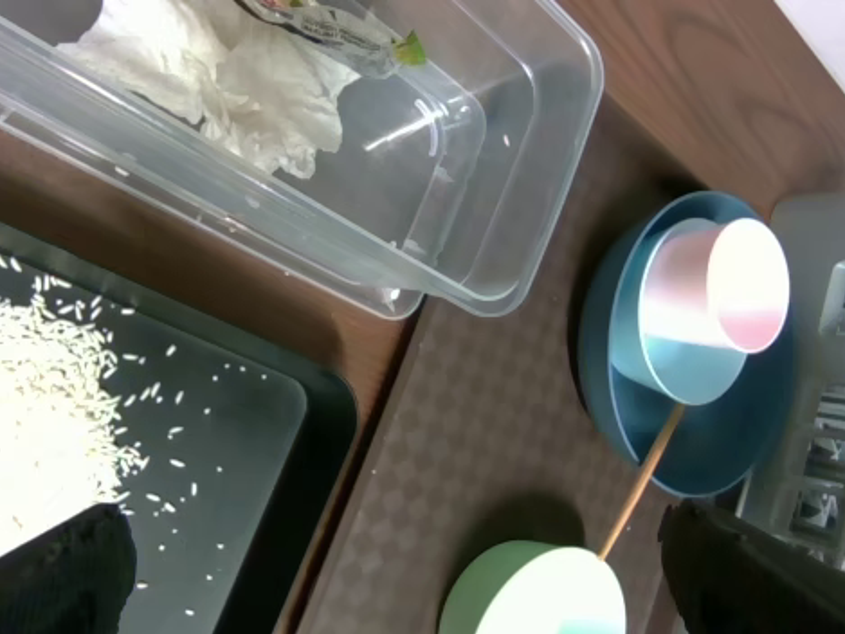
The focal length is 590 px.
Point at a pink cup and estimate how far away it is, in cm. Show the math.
Location: (716, 296)
Edges: (648, 268), (789, 292)
Span in the image = √((789 − 648)² + (292 − 268)²) = 143 px
True span ≈ 8.4 cm
Distance = focal length × true span / span in the image = 590 × 8.4 / 143 = 34.7 cm
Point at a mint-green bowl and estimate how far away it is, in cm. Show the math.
Location: (536, 595)
Edges: (449, 594), (622, 594)
Span in the image = 622 − 449 = 173 px
True span ≈ 10.5 cm
Distance = focal length × true span / span in the image = 590 × 10.5 / 173 = 35.8 cm
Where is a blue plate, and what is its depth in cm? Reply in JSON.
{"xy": [726, 431], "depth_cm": 42.6}
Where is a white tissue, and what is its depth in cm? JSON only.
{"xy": [218, 65], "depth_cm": 23.7}
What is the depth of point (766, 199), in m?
0.498
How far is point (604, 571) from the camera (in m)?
0.344
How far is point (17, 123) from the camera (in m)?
0.235
